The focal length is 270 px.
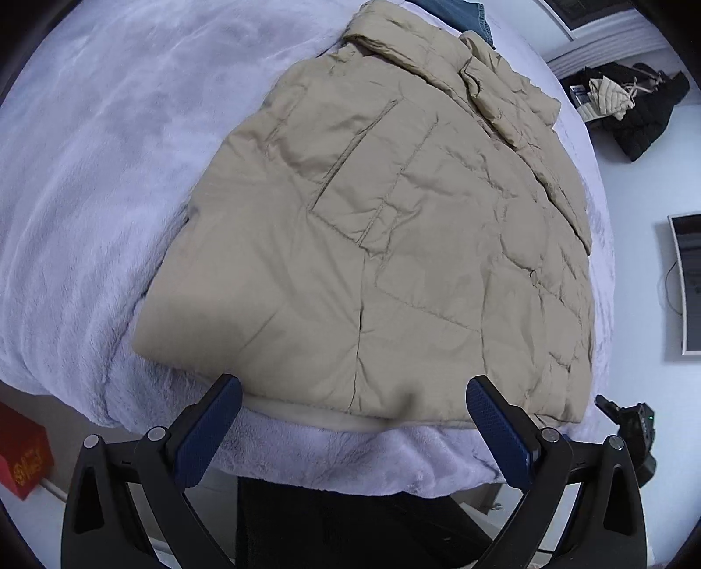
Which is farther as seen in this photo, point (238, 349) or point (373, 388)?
point (373, 388)

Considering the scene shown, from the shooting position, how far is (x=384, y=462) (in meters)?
0.15

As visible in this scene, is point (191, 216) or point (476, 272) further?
point (476, 272)

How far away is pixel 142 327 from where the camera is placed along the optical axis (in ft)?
0.33

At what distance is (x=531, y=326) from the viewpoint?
23.5 centimetres

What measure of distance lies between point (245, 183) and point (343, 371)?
126 mm

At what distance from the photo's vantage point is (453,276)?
0.20 meters

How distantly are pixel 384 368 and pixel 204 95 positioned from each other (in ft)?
0.75

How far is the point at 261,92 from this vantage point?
148mm

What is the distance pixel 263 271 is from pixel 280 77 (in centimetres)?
16.1

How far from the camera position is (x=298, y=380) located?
0.14 metres

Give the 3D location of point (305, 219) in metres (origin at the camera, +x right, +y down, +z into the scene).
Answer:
(-0.028, -0.047, 0.156)

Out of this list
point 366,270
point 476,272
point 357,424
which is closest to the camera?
point 357,424

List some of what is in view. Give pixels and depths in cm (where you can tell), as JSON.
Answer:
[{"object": "lilac plush bed", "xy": [87, 175]}, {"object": "beige quilted puffer coat", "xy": [394, 244], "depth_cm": 18.2}]

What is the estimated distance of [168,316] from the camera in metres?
0.11

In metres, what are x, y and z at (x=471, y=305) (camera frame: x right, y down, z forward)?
(0.098, 0.006, 0.207)

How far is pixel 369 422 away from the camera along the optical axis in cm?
14.9

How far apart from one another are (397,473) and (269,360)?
115mm
